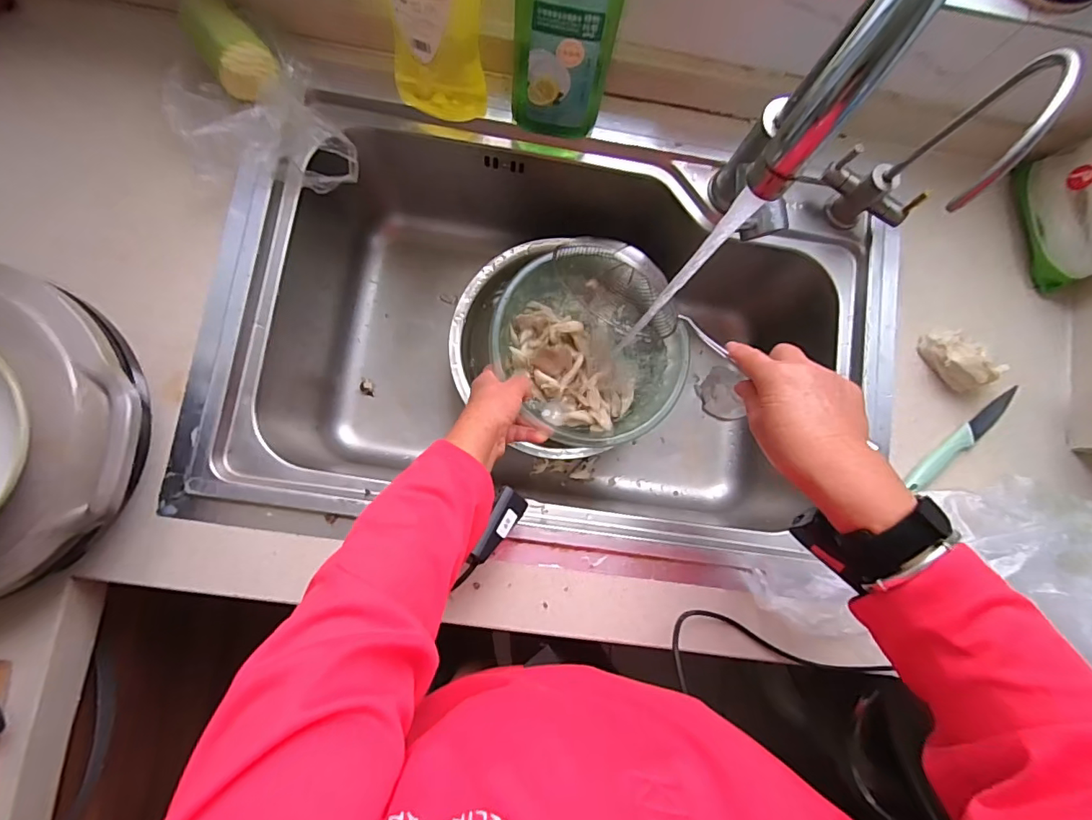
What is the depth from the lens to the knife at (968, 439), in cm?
53.0
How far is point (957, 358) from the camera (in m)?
0.499
